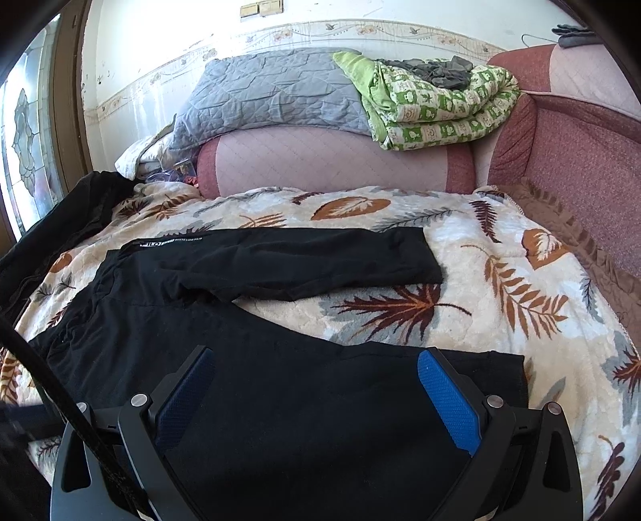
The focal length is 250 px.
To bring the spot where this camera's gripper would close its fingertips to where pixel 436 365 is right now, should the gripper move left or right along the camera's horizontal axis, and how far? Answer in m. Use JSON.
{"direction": "right", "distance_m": 0.052}

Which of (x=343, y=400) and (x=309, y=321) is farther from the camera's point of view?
(x=309, y=321)

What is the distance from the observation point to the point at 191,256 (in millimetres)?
311

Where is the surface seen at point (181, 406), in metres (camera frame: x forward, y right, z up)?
(0.073, -0.051, -0.050)

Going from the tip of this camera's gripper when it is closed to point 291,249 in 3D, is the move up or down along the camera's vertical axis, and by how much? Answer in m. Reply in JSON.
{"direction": "up", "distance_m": 0.069}

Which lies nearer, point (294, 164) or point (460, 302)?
point (460, 302)

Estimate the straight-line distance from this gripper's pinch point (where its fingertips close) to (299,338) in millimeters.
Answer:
81

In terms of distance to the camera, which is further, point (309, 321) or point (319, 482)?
point (309, 321)

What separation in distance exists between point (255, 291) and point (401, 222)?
0.266 m

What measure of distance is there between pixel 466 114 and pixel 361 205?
353 mm

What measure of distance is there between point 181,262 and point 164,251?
63 millimetres

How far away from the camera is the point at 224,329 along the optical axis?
8.38 inches

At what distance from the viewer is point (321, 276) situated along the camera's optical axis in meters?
0.259

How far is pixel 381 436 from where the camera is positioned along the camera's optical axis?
0.124m

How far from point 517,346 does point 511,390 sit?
0.068m

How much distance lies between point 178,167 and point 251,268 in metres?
0.586

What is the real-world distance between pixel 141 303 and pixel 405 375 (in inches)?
11.20

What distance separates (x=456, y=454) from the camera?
0.344 ft

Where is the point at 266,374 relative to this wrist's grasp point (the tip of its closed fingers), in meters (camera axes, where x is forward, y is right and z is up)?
(0.045, -0.039, -0.038)

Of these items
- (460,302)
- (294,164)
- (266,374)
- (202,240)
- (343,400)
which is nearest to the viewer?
(343,400)

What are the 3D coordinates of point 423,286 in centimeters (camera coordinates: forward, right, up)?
(25.5, 11.8, -1.2)

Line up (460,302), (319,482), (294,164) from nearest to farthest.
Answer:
(319,482)
(460,302)
(294,164)

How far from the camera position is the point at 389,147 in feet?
1.579

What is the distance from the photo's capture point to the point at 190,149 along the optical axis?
61.0cm

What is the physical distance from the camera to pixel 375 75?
1.339 feet

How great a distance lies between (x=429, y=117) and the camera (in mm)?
402

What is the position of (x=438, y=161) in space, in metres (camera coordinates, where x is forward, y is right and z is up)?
(0.517, 0.306, 0.289)
